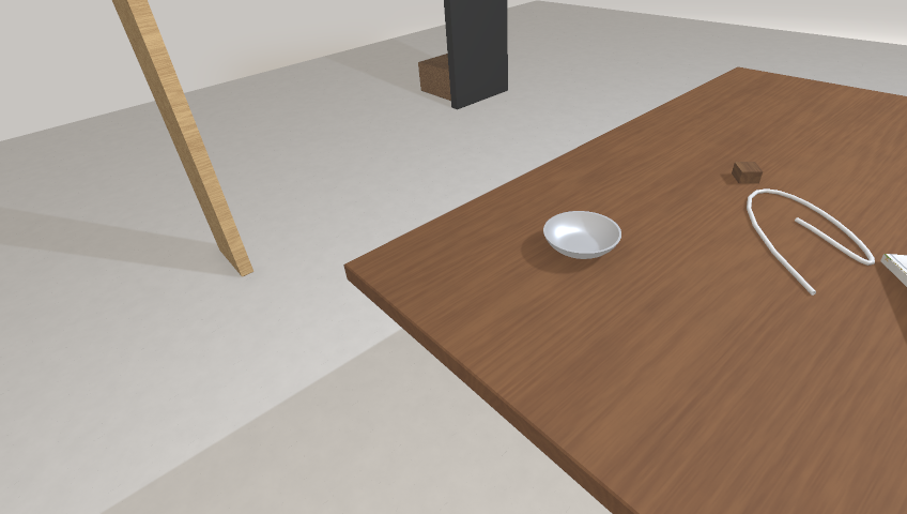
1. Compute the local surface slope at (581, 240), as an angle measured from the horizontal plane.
Around 0°.
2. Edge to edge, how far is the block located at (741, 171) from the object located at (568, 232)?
Around 26cm.
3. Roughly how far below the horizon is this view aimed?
Around 37°.
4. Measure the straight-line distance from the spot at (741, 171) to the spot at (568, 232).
Around 31cm.
